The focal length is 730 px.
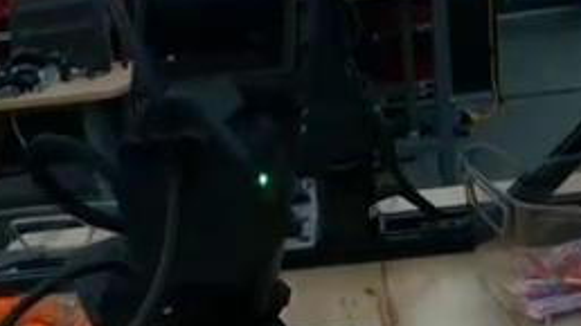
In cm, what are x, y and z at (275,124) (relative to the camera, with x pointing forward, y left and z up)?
(32.3, 0.7, 1.6)

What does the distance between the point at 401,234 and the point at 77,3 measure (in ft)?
9.10

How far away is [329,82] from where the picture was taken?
0.61 m

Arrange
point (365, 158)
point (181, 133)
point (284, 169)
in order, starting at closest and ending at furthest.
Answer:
point (181, 133), point (284, 169), point (365, 158)

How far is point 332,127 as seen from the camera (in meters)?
0.62

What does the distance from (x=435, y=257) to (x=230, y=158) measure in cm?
42.6

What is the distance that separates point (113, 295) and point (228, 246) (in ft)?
0.26

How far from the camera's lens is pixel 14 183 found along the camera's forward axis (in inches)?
136.18

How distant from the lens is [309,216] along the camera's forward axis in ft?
2.31

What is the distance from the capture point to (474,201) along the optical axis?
0.66 meters

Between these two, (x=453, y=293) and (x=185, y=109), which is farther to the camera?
(x=453, y=293)

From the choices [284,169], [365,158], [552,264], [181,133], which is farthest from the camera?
[365,158]

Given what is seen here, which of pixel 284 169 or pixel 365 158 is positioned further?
pixel 365 158

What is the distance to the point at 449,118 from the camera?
3.26m

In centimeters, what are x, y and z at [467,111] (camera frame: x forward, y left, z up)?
(375.5, -89.2, 25.5)

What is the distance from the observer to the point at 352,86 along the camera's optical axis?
60.9cm

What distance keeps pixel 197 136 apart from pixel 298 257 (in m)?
0.42

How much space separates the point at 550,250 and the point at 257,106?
1.107 ft

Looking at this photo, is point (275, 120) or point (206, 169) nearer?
point (206, 169)

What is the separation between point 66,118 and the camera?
2979mm

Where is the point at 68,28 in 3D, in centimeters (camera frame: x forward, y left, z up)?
(313.5, 93.9, 56.5)

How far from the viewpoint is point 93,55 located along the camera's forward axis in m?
3.07

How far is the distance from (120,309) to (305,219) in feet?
1.26
